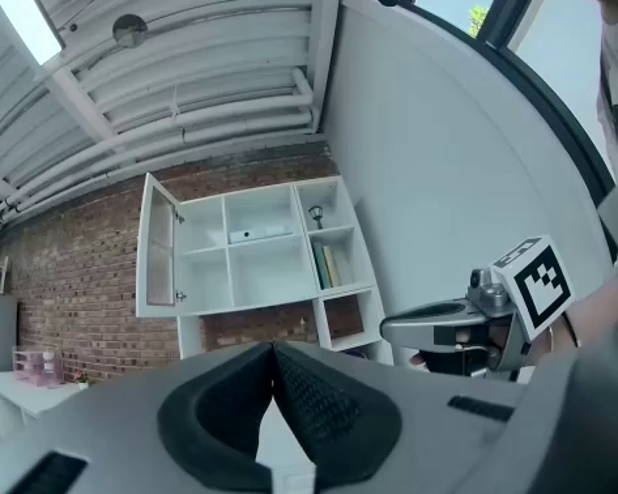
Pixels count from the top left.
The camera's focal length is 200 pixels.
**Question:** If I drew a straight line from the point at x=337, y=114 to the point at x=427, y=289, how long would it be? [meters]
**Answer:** Around 1.369 m, point to point.

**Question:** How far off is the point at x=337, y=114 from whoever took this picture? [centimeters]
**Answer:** About 139.3 cm.

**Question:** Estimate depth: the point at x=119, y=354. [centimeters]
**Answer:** About 94.8 cm from the camera.

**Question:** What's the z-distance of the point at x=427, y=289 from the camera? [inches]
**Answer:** The point at x=427, y=289 sits about 34.2 in away.

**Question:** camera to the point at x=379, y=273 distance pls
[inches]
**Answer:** Roughly 49.5 in.

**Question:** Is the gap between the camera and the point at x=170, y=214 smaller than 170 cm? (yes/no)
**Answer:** yes

